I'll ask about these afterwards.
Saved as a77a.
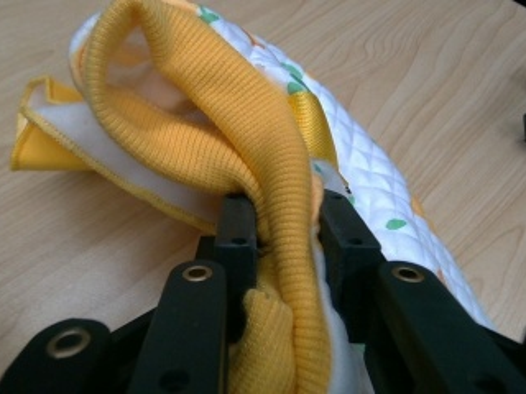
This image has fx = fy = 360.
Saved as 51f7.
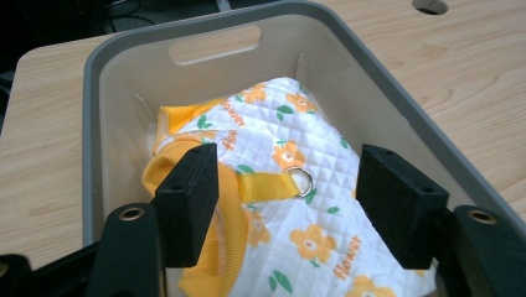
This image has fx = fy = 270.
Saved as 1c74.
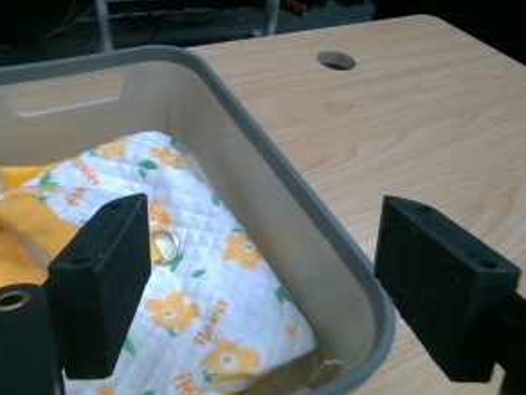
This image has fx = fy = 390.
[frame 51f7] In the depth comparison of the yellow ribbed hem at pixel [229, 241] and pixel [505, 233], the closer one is pixel [505, 233].
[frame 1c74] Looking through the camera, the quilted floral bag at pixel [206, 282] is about 9 inches away.
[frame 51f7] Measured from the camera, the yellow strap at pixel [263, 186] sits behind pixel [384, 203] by 4 inches.
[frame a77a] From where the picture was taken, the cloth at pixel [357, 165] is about 5 inches away.
